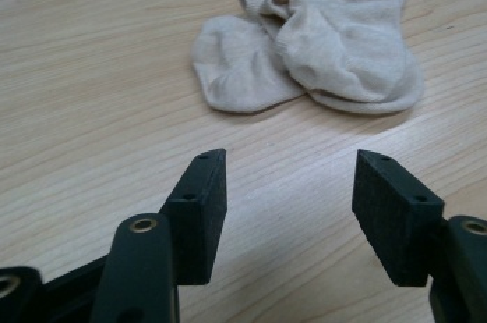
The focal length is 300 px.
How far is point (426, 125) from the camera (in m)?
0.167
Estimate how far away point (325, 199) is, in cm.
14.5
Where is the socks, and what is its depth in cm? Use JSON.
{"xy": [316, 52], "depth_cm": 16.0}
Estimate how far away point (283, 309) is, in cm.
12.1
